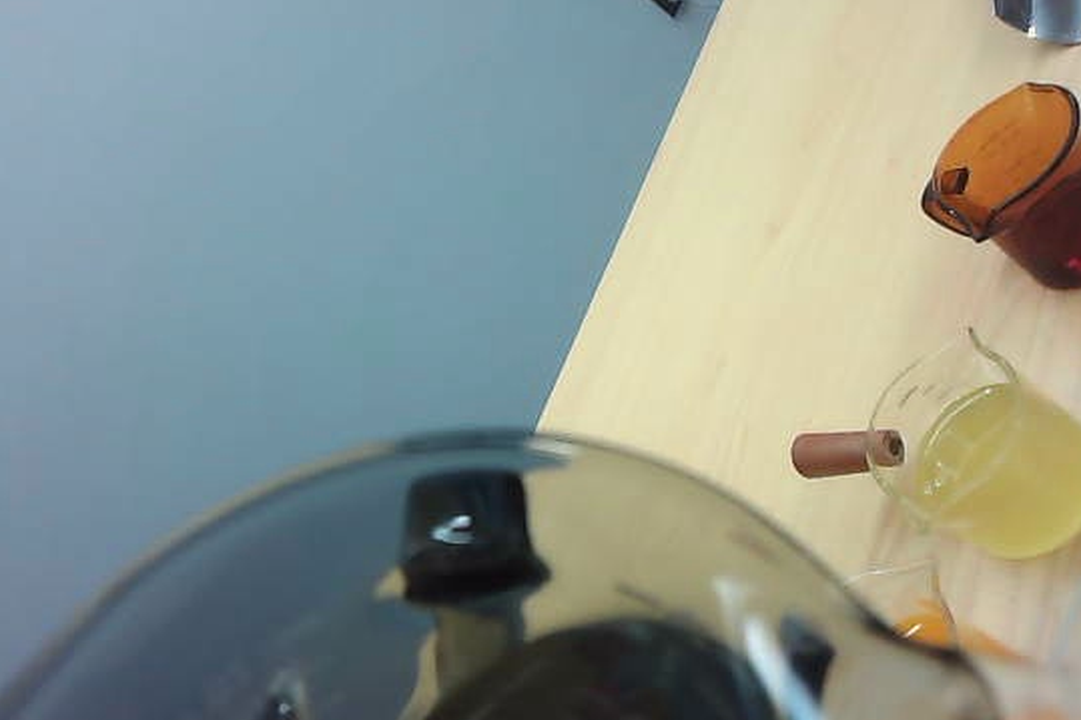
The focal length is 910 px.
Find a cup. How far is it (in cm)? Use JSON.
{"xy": [1021, 157], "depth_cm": 36.9}
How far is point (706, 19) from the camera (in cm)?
217.9
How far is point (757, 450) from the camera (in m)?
0.468
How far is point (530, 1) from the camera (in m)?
1.917
